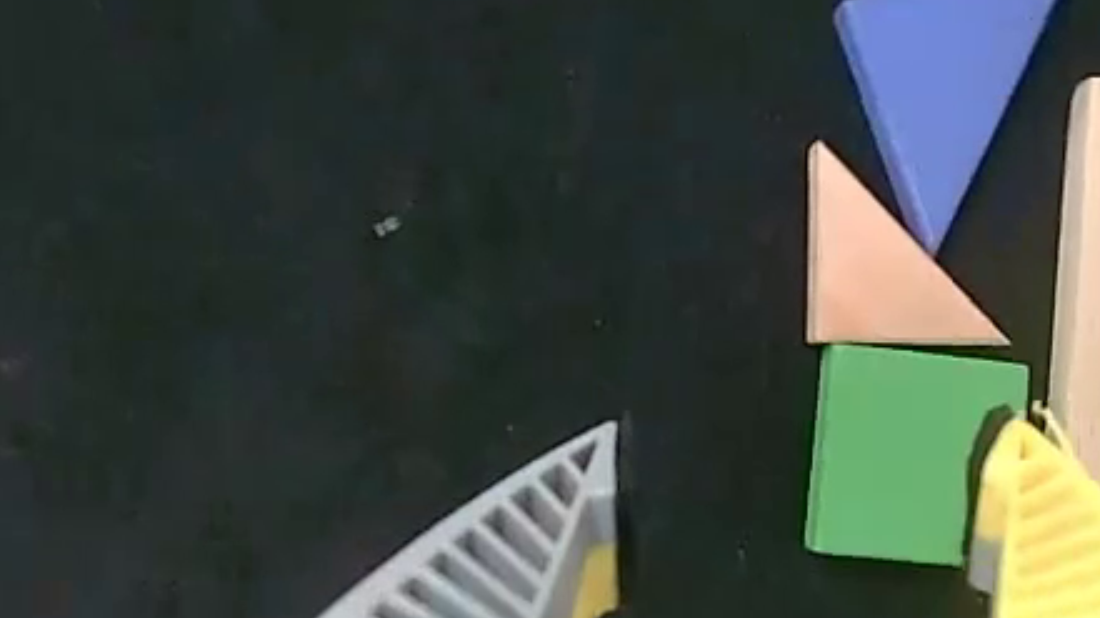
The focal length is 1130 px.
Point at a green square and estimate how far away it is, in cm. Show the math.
Location: (901, 451)
Edge pixels: (905, 561), (926, 352)
Apparent size = sqrt((926 - 905)^2 + (561 - 352)^2) = 210 px
Real size: about 3.5 cm
Depth = focal length * real size / apparent size = 1130 * 3.5 / 210 = 18.8 cm
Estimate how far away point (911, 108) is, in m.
0.20
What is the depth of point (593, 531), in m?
0.12
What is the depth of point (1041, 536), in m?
0.11
